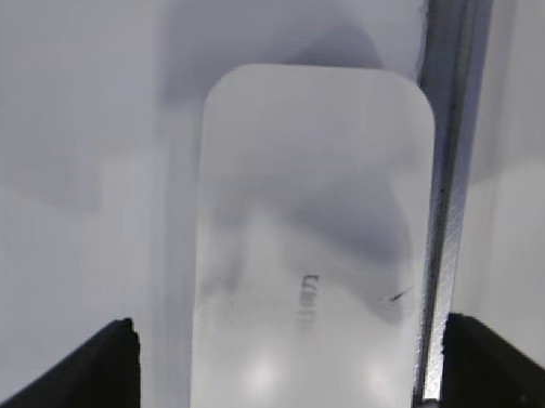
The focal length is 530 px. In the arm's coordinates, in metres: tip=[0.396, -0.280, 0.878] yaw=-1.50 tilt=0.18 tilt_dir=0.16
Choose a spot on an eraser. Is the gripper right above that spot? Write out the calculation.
Eraser: pixel (313, 249)
Where the gripper would land: (287, 313)
Error right in the picture ≈ 0.007 m
Error up in the picture ≈ 0.018 m
Picture right, in the arm's axes = (cos(yaw), sin(yaw)) = (cos(-1.50), sin(-1.50)) = (0.071, -0.997)
Picture up, in the arm's axes = (-sin(yaw), cos(yaw)) = (0.997, 0.071)
Move = error right × picture right + error up × picture up = 0.007 × (0.071, -0.997) + 0.018 × (0.997, 0.071) = (0.018, -0.006) m
Goal = tip + move = (0.396, -0.280) + (0.018, -0.006) = (0.414, -0.286) m
Distance to move = √(0.018² + (-0.006)²) = 0.019 m
Lined up (within 0.02 m)? 0.019 < 0.02, so yes
